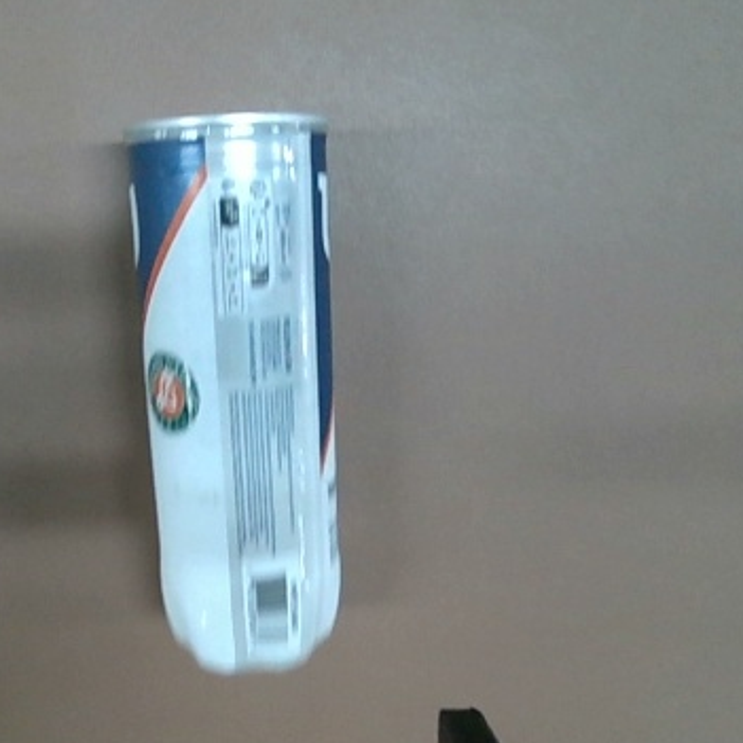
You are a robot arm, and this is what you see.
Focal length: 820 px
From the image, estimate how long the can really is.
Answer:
210 millimeters
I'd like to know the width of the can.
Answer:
71 millimeters
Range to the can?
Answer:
296 millimeters
